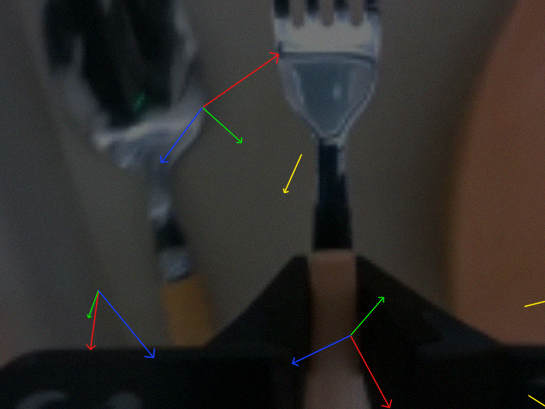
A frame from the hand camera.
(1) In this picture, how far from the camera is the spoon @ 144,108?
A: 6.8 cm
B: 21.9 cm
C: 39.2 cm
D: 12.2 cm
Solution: D
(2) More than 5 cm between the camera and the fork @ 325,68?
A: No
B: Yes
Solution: B
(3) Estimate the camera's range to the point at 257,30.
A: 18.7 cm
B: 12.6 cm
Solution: B
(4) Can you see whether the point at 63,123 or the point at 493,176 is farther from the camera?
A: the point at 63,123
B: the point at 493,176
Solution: B
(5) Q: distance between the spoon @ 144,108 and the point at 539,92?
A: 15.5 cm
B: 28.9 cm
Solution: A
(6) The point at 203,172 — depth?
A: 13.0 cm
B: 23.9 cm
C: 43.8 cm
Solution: A
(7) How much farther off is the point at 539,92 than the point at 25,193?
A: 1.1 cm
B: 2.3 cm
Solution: B
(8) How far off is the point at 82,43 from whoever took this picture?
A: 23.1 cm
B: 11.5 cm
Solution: B
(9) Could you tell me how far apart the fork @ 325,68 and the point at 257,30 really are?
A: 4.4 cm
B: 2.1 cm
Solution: A
